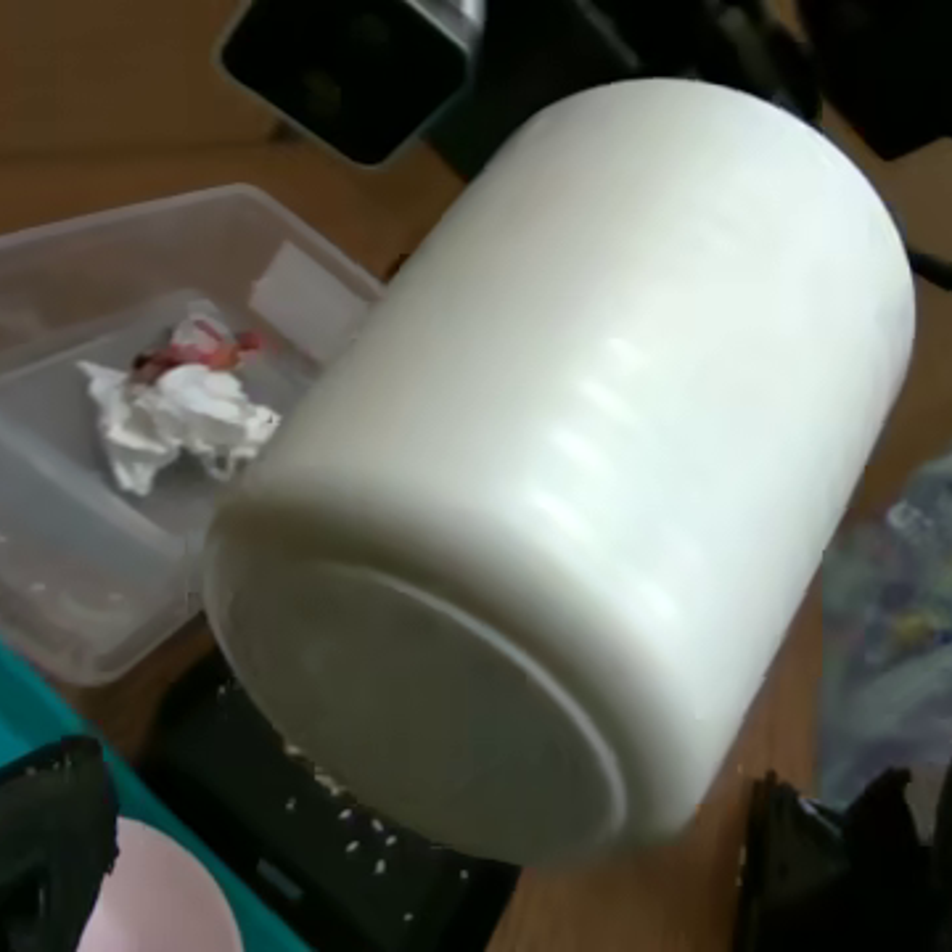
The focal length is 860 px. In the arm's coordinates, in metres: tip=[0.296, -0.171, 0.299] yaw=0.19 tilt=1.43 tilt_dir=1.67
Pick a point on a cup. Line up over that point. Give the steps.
Cup: at (580, 450)
Spot straight below the gripper: (521, 783)
Error right in the image ≈ -0.015 m (measured parallel to the ground, though from here the point appears right of the landing spot)
Error up in the image ≈ 0.012 m
Image right, in the arm's axes = (cos(yaw), sin(yaw)) = (cos(0.19), sin(0.19)) = (0.982, 0.189)
Image up, in the arm's axes = (-sin(yaw), cos(yaw)) = (-0.189, 0.982)
Move = error right × image right + error up × image up = -0.015 × (0.982, 0.189) + 0.012 × (-0.189, 0.982) = (-0.017, 0.009) m
New position = tip + move = (0.296, -0.171) + (-0.017, 0.009) = (0.279, -0.162) m
Length of the move = √((-0.017)² + 0.009²) = 0.019 m
Already lined up (within 0.02 m)? 0.019 < 0.02, so yes
